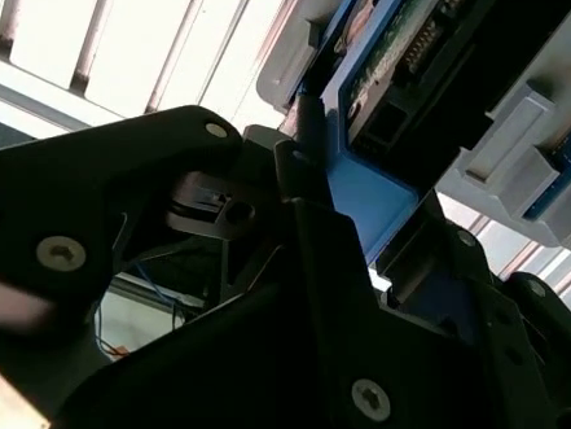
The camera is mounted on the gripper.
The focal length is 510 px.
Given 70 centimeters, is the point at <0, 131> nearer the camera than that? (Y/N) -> N
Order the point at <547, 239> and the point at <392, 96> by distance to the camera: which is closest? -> the point at <392, 96>
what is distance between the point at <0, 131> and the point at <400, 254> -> 134.5 centimeters
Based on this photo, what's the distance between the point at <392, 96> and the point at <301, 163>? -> 2.4 centimeters
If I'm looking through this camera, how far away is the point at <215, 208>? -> 10.6 centimeters
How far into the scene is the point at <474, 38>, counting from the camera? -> 9.7 centimeters
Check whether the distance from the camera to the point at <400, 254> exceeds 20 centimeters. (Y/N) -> N
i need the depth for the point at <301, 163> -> 10.8 centimeters
